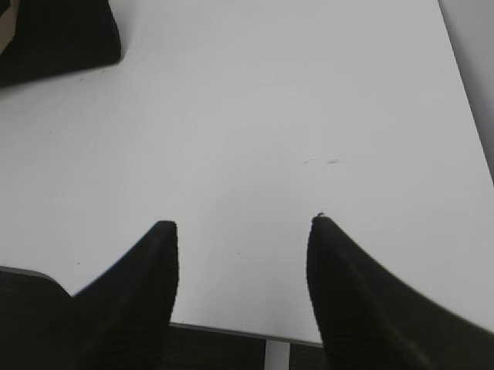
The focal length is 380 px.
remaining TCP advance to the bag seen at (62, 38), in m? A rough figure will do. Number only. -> 0.31
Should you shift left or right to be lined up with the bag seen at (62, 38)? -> left
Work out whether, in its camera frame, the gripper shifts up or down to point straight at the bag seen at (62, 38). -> up
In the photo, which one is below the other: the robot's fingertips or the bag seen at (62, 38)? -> the robot's fingertips
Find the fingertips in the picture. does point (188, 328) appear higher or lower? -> lower
